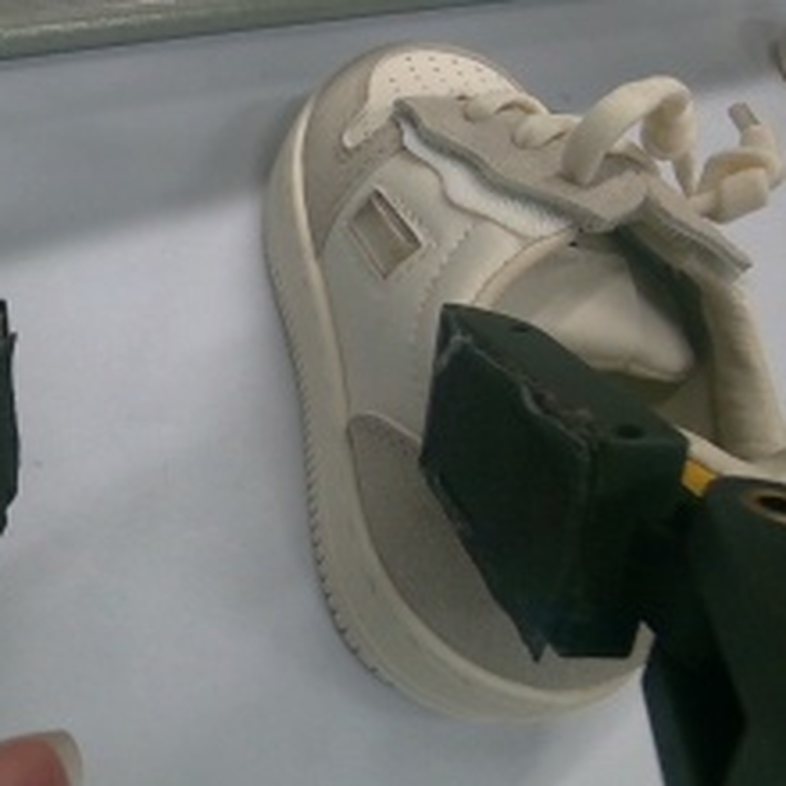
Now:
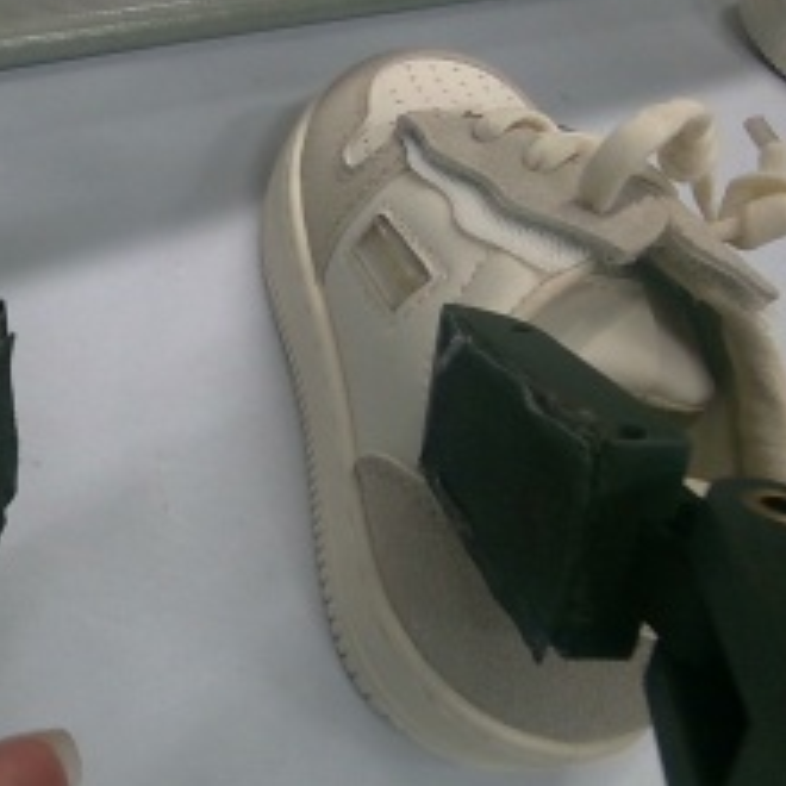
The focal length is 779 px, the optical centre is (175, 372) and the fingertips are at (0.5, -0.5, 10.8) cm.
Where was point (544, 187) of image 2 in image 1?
[530, 162]
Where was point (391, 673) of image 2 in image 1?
[393, 643]
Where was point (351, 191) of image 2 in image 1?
[349, 170]
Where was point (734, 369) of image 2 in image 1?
[712, 339]
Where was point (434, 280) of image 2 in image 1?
[423, 248]
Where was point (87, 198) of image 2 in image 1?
[96, 181]
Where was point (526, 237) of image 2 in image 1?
[512, 207]
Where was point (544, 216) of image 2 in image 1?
[529, 187]
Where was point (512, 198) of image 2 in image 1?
[499, 172]
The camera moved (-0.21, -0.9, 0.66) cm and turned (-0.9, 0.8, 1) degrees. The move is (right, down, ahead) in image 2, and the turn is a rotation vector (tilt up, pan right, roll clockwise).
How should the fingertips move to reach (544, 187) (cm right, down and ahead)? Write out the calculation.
In image 1: (530, 162)
Lens distortion: small
Corrected for the turn = (530, 162) rotated by (0.9, -0.8, -1) degrees = (515, 144)
Shift in y = 144 − 187 = -43 px
Pixels from centre = 144 − 372 = -228 px
Depth = (focal length × move down − pixels from centre × move ahead) ÷ shift = (779 × (-0.9) − (-228) × 0.66) ÷ (-43) = (-701.1 − (-150.48)) ÷ (-43) = -550.62 ÷ (-43) = 12.8 cm
Right of the camera = (x − centre x) × depth ÷ focal length = (544 − 175) × 12.8 ÷ 779 = 6.1 cm
Down from the camera = (y − centre y) × depth ÷ focal length = (187 − 372) × 12.8 ÷ 779 = -3.0 cm
Offset = (right, down, depth) − fingertips = (6.1, -3.0, 12.8) − (0.5, -0.5, 10.8) = (5.6, -2.5, 2.0) cm
Between the fingers? no
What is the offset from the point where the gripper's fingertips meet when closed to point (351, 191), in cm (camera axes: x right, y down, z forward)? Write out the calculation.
In image 1: (349, 170)
Lens distortion: small
Corrected for the turn = (349, 170) rotated by (0.9, -0.8, -1) degrees = (335, 155)
Shift in y = 155 − 191 = -36 px
Pixels from centre = 155 − 372 = -217 px
Depth = (focal length × move down − pixels from centre × move ahead) ÷ shift = (779 × (-0.9) − (-217) × 0.66) ÷ (-36) = (-701.1 − (-143.22)) ÷ (-36) = -557.88 ÷ (-36) = 15.5 cm
Right of the camera = (x − centre x) × depth ÷ focal length = (351 − 175) × 15.5 ÷ 779 = 3.5 cm
Down from the camera = (y − centre y) × depth ÷ focal length = (191 − 372) × 15.5 ÷ 779 = -3.6 cm
Offset = (right, down, depth) − fingertips = (3.5, -3.6, 15.5) − (0.5, -0.5, 10.8) = (3.0, -3.1, 4.7) cm
Between the fingers? no
